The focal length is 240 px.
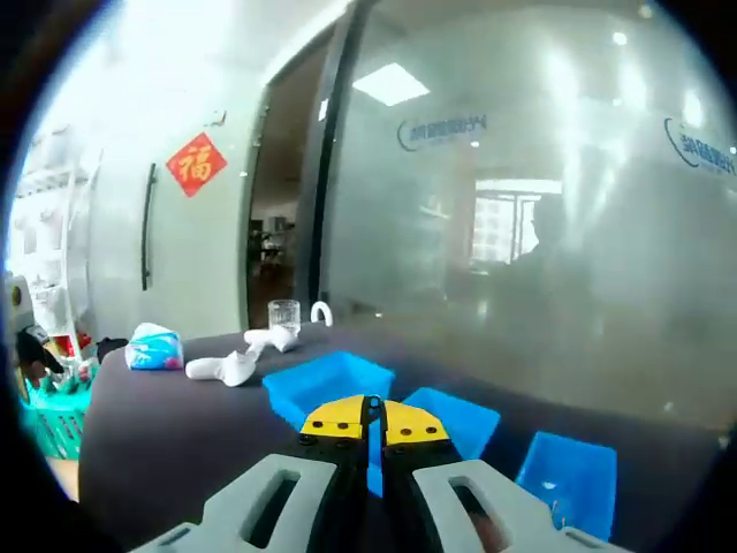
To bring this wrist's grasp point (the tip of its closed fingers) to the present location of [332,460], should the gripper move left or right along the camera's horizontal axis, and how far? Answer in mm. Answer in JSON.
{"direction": "left", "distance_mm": 26}

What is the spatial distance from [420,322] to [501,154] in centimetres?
40.4

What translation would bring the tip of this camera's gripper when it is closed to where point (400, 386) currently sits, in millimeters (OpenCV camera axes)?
(23, 127, 283)

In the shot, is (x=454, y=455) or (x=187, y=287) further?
(x=187, y=287)

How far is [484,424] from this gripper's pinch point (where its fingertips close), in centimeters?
20.5

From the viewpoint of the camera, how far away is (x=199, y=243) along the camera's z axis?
1.218m

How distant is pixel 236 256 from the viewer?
54.94 inches

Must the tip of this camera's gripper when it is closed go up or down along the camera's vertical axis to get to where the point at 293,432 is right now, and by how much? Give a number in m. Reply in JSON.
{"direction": "down", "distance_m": 0.139}

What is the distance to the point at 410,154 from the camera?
52.9cm

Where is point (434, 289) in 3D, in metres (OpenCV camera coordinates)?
(0.117, 0.011, 0.522)

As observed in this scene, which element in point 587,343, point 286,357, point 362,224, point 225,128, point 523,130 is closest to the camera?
point 587,343

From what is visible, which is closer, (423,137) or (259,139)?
(423,137)

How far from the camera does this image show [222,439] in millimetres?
214

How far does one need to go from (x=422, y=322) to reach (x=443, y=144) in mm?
408

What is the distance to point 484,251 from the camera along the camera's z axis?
43.8cm

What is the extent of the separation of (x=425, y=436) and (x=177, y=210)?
66.70 inches

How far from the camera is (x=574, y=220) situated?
31.2 cm

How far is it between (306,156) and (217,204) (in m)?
0.929

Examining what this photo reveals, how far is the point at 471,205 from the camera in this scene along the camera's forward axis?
1.459 feet

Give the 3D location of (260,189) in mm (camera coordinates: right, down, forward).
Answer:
(-769, -608, 1346)

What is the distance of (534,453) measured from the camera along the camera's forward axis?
0.603ft

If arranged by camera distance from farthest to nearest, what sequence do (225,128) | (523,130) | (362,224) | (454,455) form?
(225,128) → (362,224) → (523,130) → (454,455)

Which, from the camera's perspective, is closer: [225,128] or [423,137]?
[423,137]

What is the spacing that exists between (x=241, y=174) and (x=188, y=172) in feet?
1.247

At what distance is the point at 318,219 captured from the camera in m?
0.745

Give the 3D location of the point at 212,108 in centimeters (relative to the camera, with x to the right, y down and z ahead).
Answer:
(-112.5, -117.3, 101.0)

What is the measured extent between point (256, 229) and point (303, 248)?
0.903 m
